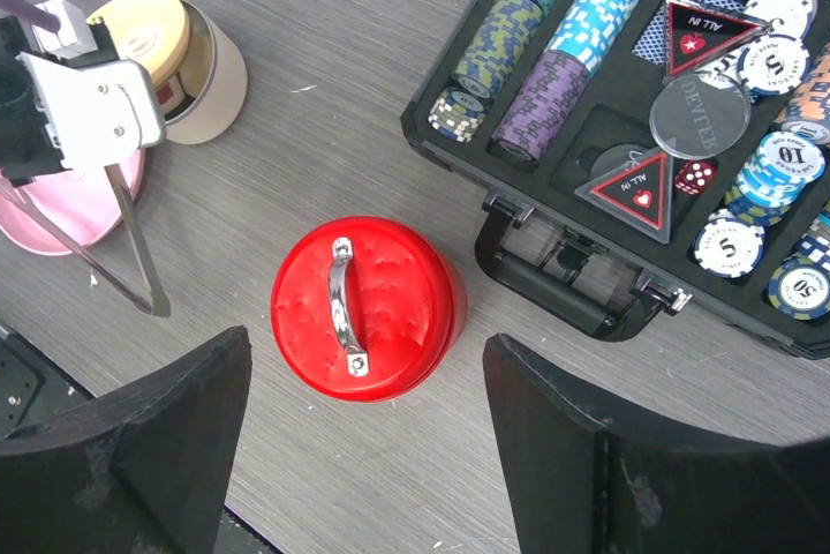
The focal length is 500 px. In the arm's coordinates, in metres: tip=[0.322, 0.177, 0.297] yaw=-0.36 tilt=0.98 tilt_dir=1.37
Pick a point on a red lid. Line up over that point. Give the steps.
Red lid: pixel (397, 279)
Where the gripper would land: (422, 336)
Offset right in the image ≈ -0.013 m
Offset up in the image ≈ 0.030 m
Image right, in the arm's axes = (cos(yaw), sin(yaw)) = (cos(-0.36), sin(-0.36)) = (0.936, -0.352)
Image up, in the arm's axes = (-sin(yaw), cos(yaw)) = (0.352, 0.936)
Move = offset right × image right + offset up × image up = -0.013 × (0.936, -0.352) + 0.030 × (0.352, 0.936) = (-0.002, 0.033) m
Target = tip + move = (0.322, 0.177) + (-0.002, 0.033) = (0.320, 0.210) m
Distance to move = √((-0.002)² + 0.033²) = 0.033 m
Already lined up (within 0.02 m)? 0.033 ≥ 0.02, so no
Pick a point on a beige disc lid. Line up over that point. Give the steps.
Beige disc lid: pixel (149, 23)
Where the gripper would land: (422, 336)
Offset right in the image ≈ -0.240 m
Offset up in the image ≈ 0.262 m
Image right, in the arm's axes = (cos(yaw), sin(yaw)) = (cos(-0.36), sin(-0.36)) = (0.936, -0.352)
Image up, in the arm's axes = (-sin(yaw), cos(yaw)) = (0.352, 0.936)
Move = offset right × image right + offset up × image up = -0.240 × (0.936, -0.352) + 0.262 × (0.352, 0.936) = (-0.132, 0.330) m
Target = tip + move = (0.322, 0.177) + (-0.132, 0.330) = (0.190, 0.507) m
Distance to move = √((-0.132)² + 0.330²) = 0.355 m
Already lined up (within 0.02 m)? 0.355 ≥ 0.02, so no
